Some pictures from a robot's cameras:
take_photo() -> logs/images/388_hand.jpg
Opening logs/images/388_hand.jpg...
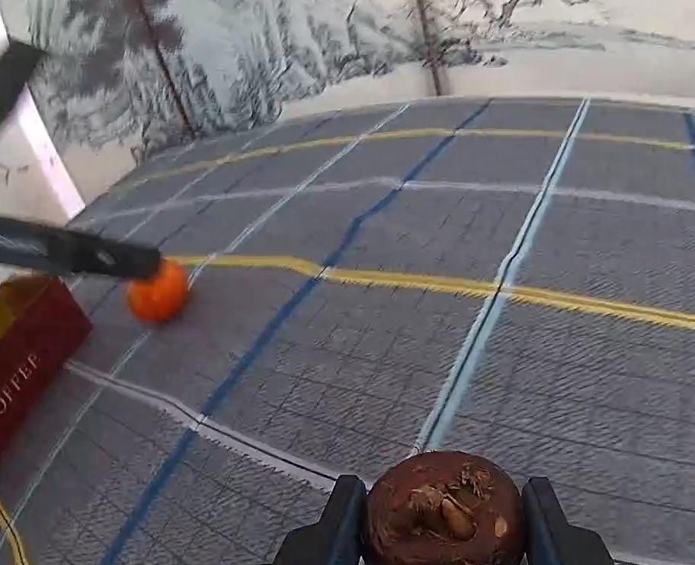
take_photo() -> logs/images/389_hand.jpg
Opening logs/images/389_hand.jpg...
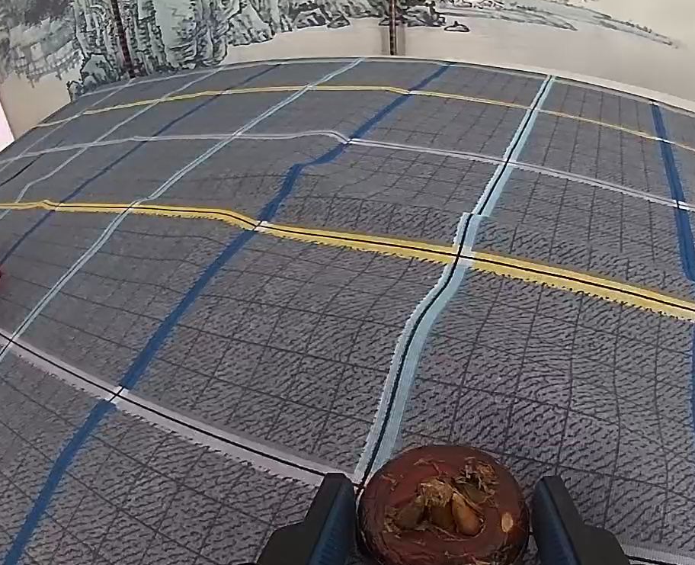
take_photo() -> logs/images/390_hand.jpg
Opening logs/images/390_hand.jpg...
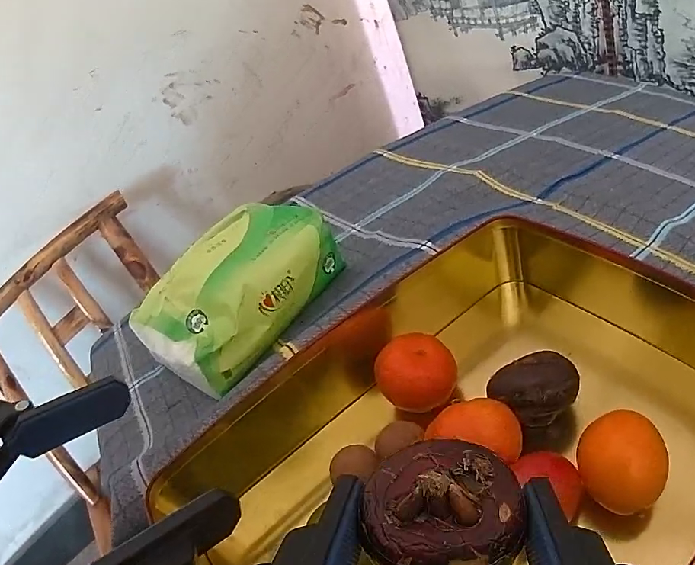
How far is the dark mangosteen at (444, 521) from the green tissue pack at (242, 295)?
around 0.213 m
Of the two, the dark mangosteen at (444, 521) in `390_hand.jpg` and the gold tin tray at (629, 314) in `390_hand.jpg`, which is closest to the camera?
the dark mangosteen
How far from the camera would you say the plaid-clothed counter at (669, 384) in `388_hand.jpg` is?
around 0.138 m
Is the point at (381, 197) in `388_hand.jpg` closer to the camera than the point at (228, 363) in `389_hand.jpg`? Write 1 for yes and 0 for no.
0
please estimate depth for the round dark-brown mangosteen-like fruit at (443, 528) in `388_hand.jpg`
around 0.090 m
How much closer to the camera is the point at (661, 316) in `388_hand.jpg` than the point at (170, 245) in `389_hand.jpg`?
0.073 m
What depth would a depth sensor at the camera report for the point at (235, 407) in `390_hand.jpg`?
around 0.203 m
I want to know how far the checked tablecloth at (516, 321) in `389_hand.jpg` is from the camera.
around 0.165 m
